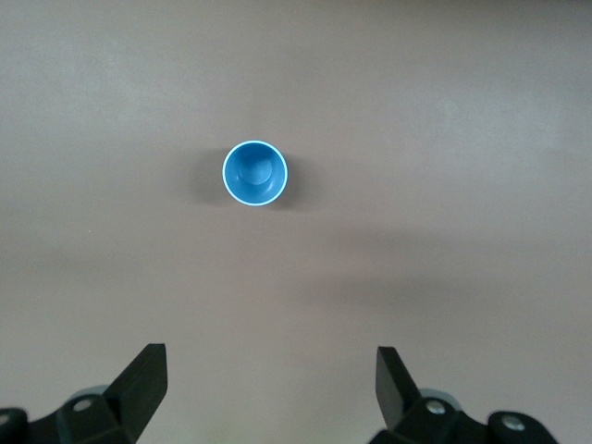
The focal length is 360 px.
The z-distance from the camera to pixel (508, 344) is 63.6 centimetres.
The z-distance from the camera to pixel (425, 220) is 57.6 centimetres.
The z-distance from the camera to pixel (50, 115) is 49.8 centimetres.
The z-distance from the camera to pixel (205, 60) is 50.1 centimetres.
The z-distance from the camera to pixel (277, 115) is 52.4 centimetres.
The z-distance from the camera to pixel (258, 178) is 53.9 centimetres.
